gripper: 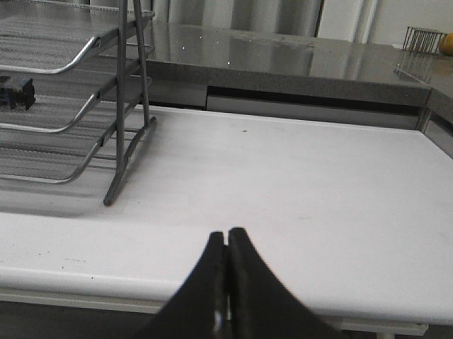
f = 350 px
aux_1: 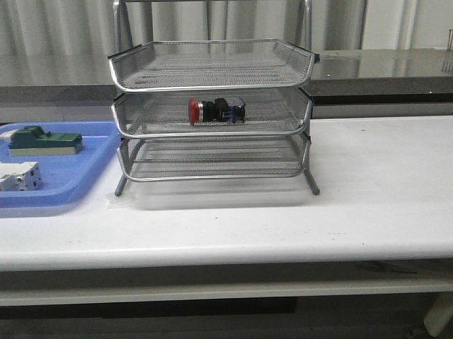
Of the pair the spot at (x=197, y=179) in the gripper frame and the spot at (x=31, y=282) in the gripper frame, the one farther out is the spot at (x=197, y=179) in the gripper frame.
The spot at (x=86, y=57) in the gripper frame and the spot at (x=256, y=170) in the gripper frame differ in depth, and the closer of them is the spot at (x=86, y=57) in the gripper frame.
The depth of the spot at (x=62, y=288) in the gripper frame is 32.6 cm.
